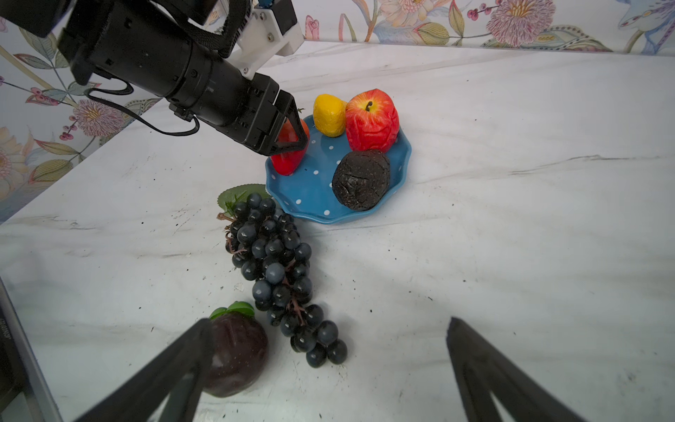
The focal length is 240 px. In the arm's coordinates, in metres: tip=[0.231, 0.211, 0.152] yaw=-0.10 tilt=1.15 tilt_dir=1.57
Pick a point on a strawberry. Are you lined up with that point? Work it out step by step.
Strawberry: pixel (286, 162)
Spot straight below the gripper: (365, 373)
Gap right in the image ~ -0.083 m
Gap up in the image ~ 0.215 m
Image right, in the arm's axes = (cos(yaw), sin(yaw)) = (cos(-0.10), sin(-0.10)) = (0.995, -0.100)
Image up, in the arm's axes = (-sin(yaw), cos(yaw)) = (0.100, 0.995)
Move = gap right * image right + gap up * image up = -0.083 * (0.995, -0.100) + 0.215 * (0.100, 0.995) = (-0.061, 0.222) m
Goal = tip + move = (0.231, 0.211) + (-0.061, 0.222) = (0.170, 0.433) m
Distance to move = sqrt((-0.061)**2 + 0.222**2) = 0.230 m
Lined up (within 0.02 m)? 0.230 >= 0.02, so no
